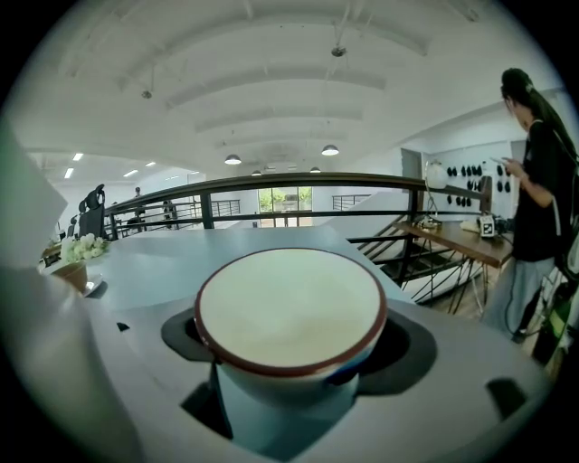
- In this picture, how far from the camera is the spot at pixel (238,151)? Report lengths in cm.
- Its depth is about 494.3cm.
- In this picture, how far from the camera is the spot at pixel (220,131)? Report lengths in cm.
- Its depth is about 376.3cm.
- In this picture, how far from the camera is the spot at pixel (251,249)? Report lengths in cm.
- Its depth is about 35.5cm.
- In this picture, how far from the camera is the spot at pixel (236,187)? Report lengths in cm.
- Its depth is about 73.2cm.
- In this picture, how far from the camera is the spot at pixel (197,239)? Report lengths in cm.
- Its depth is about 45.9cm.
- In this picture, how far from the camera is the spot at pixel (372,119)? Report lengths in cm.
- Its depth is about 283.0cm.
